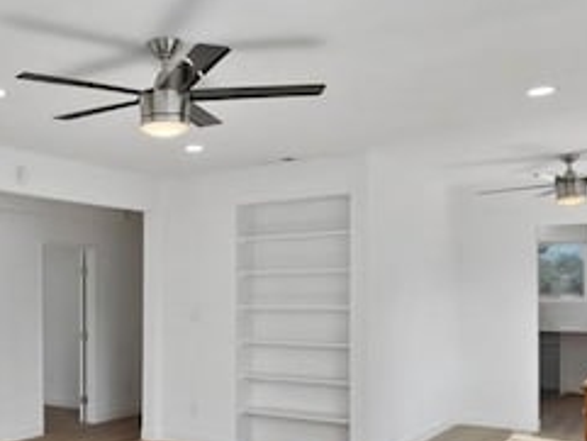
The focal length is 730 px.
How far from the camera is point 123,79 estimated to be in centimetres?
384

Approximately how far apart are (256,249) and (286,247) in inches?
11.2

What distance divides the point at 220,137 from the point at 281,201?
1.44 m

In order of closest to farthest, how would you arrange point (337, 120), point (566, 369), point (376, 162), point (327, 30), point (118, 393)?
1. point (327, 30)
2. point (337, 120)
3. point (376, 162)
4. point (118, 393)
5. point (566, 369)

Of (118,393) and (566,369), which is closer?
(118,393)

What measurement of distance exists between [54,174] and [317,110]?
7.48ft

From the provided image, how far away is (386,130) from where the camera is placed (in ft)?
18.0

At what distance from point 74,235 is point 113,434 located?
221 centimetres

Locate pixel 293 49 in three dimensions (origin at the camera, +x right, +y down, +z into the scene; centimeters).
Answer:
(-3, -77, 356)

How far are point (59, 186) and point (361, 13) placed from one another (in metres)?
3.44

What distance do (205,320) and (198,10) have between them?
14.1 ft

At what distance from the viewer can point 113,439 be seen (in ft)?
22.9

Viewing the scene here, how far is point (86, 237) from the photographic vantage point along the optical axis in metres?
7.95

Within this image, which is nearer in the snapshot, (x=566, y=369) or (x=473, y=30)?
(x=473, y=30)

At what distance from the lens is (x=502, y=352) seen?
8452 mm

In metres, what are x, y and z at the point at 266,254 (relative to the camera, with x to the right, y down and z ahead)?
(-0.29, 0.33, 7.11)

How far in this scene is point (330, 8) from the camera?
3.12 metres

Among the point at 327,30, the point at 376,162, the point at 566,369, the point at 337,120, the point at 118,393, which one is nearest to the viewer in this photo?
the point at 327,30

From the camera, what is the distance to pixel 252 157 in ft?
20.5

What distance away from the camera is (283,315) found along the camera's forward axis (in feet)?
23.0

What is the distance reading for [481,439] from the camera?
7680 millimetres

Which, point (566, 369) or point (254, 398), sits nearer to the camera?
point (254, 398)

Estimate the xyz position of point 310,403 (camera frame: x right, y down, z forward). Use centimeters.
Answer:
(13, 167, 679)
